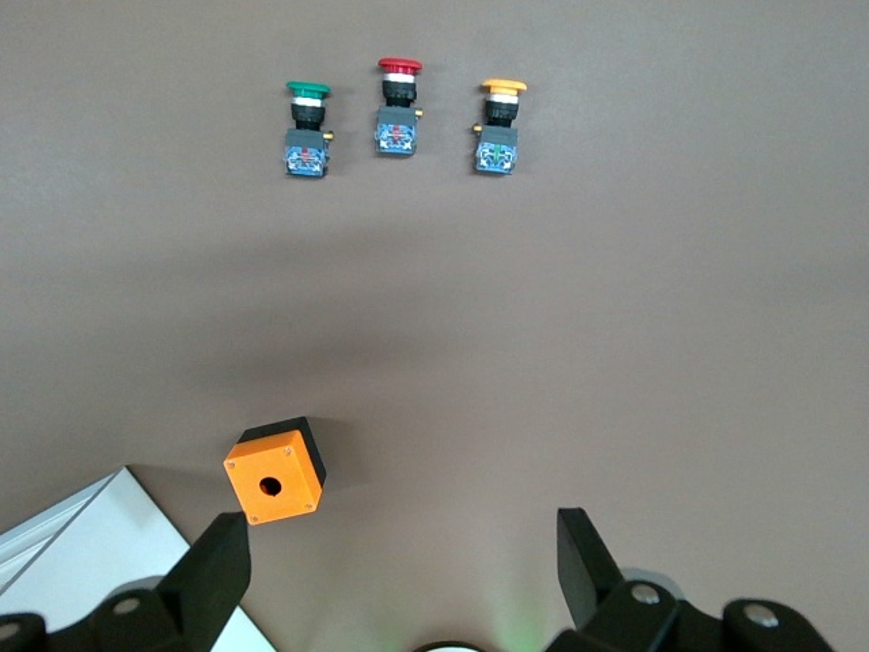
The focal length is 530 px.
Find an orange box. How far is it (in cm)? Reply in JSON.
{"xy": [276, 469], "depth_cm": 50.9}
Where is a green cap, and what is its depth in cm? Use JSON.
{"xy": [303, 88], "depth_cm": 44.1}
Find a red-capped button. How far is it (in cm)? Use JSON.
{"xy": [405, 67], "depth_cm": 43.7}
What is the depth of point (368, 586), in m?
0.631
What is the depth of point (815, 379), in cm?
56.3
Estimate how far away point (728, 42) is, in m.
0.462
